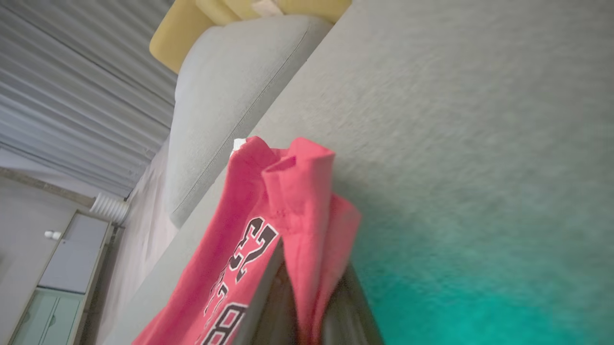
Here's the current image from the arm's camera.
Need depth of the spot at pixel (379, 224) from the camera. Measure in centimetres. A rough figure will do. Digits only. 11
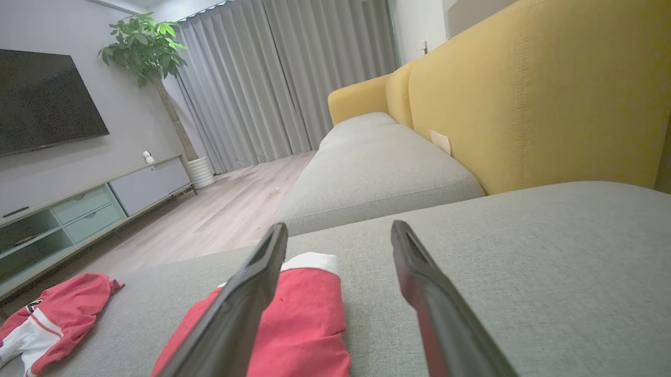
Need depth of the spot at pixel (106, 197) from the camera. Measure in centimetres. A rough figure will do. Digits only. 202
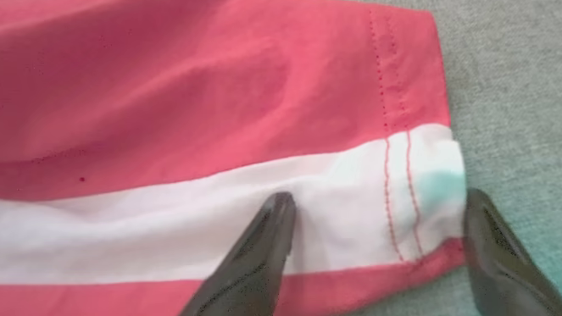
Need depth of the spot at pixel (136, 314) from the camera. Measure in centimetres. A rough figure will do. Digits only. 11
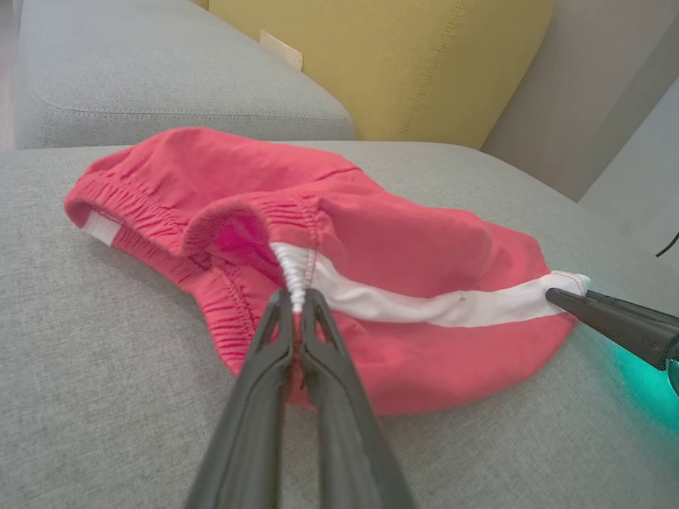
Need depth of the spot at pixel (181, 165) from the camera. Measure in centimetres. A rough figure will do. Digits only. 17
